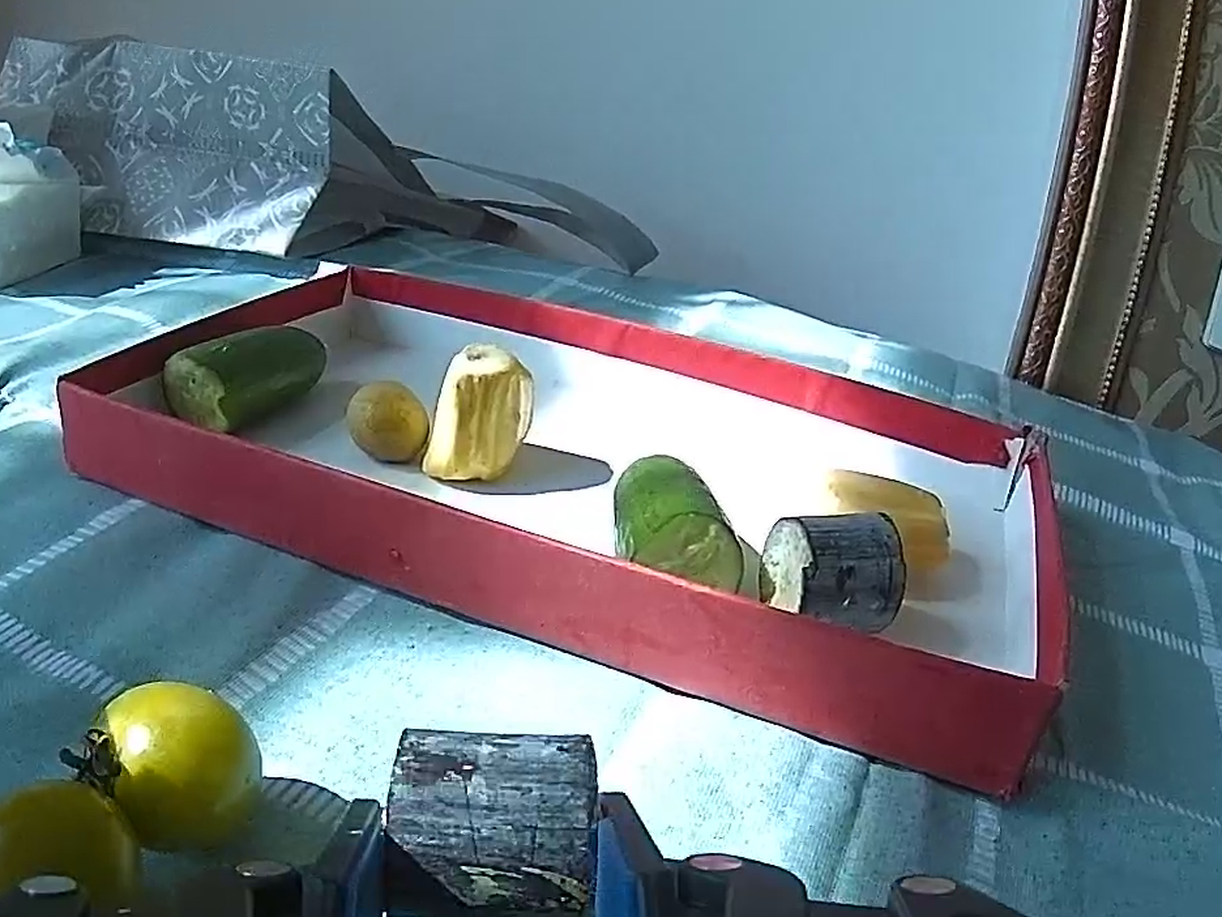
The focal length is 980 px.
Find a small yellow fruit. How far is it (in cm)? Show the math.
Position in the image: (391, 426)
Endpoints: (346, 421), (428, 421)
Size in pixels = 428 − 346 = 82 px
Real size ≈ 2.8 cm
Distance from the camera = focal length × real size ÷ size in pixels = 980 × 2.8 ÷ 82 = 33.5 cm
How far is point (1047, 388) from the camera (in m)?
0.573
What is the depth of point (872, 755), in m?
0.229
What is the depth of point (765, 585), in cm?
27.3
